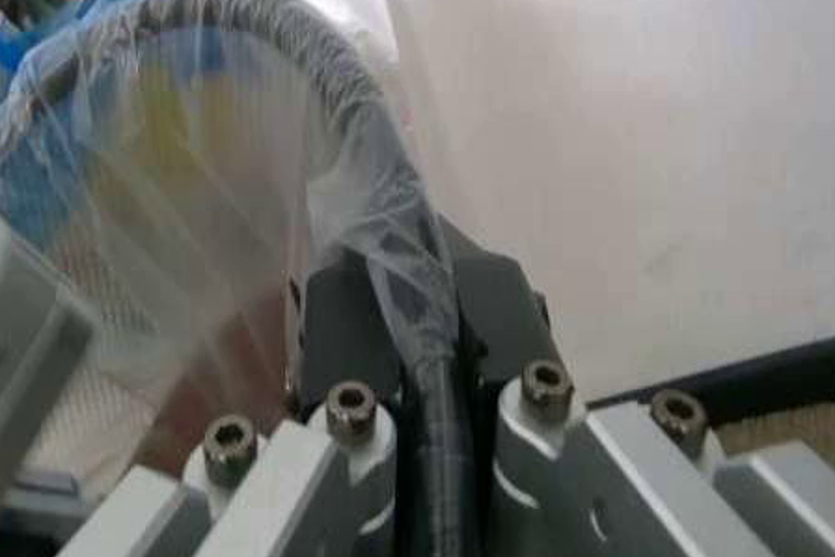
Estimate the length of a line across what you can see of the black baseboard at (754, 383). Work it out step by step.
True size ≈ 4.7 cm
Edges: (747, 360), (763, 413)
Apparent size = √((763 - 747)² + (413 - 360)²) = 55 px
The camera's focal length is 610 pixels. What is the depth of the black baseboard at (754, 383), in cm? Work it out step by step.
Distance from the camera = focal length × true size / apparent size = 610 × 4.7 / 55 = 52.1 cm
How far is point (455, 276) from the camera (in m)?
0.109
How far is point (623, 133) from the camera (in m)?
0.412
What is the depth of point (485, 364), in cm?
9.4
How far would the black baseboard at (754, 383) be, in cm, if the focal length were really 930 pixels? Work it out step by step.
Distance from the camera = focal length × true size / apparent size = 930 × 4.7 / 55 = 79.5 cm
